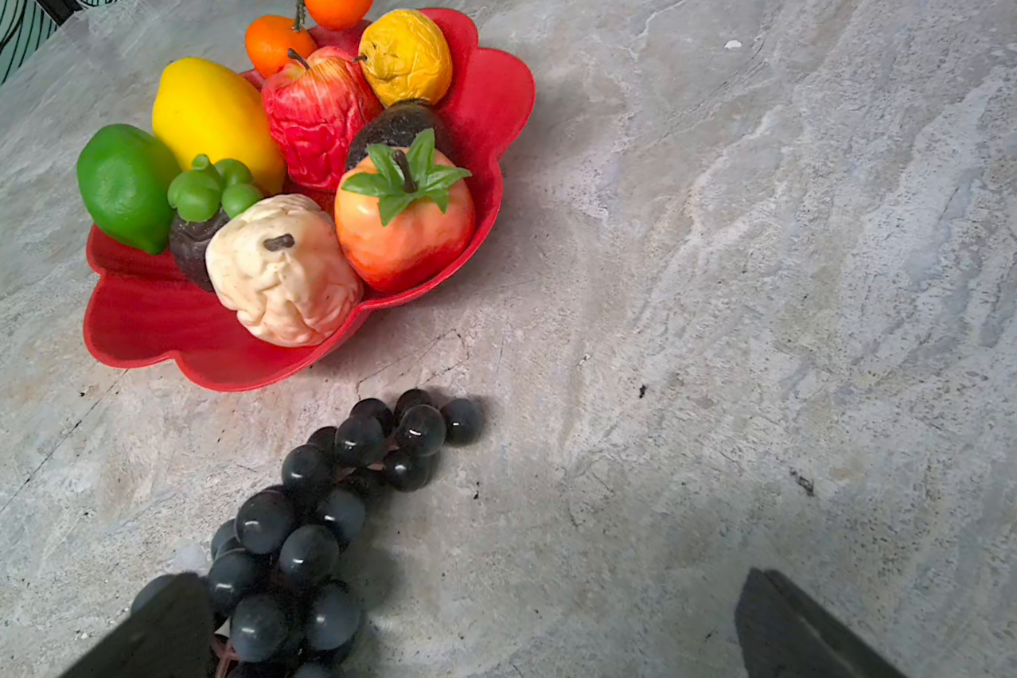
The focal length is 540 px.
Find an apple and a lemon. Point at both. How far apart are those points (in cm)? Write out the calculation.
Apple: pixel (320, 100), depth ≈ 28.7 cm
Lemon: pixel (405, 48), depth ≈ 29.0 cm
Difference in the image plane ≈ 5.3 cm
Depth difference = 29.0 − 28.7 = 0.3 cm
Distance = √(difference in the image plane² + depth difference²) = √(5.3² + 0.3²) = 5.3 cm
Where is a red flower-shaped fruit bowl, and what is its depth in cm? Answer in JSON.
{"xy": [150, 319], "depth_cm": 27.3}
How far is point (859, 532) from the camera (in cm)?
16.9
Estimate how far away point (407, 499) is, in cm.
21.7
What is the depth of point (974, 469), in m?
0.169
